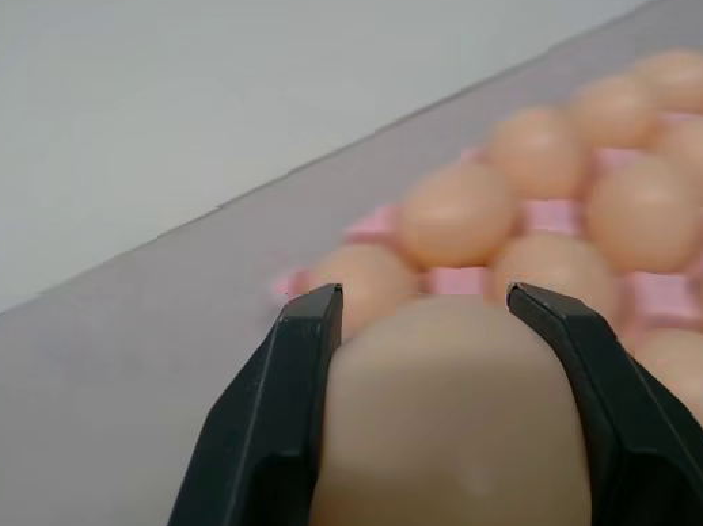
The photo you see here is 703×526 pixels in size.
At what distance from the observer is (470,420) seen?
0.066m

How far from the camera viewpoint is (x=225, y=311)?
20.3 cm

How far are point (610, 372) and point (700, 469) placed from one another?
15 millimetres

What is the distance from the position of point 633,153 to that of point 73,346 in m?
0.211

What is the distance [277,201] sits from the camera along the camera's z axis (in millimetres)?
241

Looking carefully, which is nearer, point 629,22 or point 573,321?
point 573,321

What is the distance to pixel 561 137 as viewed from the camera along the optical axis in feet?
0.644

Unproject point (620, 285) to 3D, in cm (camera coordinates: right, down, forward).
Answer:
(8.5, 0.7, 16.4)

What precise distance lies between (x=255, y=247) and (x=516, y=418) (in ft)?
0.558

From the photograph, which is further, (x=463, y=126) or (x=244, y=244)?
(x=463, y=126)

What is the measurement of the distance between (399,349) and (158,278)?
16.1cm

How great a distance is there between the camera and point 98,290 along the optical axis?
0.693 feet

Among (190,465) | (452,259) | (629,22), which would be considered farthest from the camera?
(629,22)

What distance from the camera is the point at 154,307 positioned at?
0.205 m

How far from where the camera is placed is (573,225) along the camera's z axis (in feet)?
0.587

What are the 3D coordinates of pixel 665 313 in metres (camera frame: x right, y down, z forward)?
(0.096, 0.016, 0.158)

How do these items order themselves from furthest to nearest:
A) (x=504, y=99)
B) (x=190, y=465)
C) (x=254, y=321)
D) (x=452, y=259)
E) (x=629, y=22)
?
1. (x=629, y=22)
2. (x=504, y=99)
3. (x=254, y=321)
4. (x=452, y=259)
5. (x=190, y=465)

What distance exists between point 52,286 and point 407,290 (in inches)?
5.65

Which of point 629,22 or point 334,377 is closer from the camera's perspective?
point 334,377

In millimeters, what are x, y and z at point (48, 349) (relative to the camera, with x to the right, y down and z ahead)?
(-109, 31, 194)

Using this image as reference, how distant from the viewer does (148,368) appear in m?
0.188

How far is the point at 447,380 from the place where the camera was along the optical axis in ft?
0.230

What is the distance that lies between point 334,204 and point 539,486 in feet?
0.611
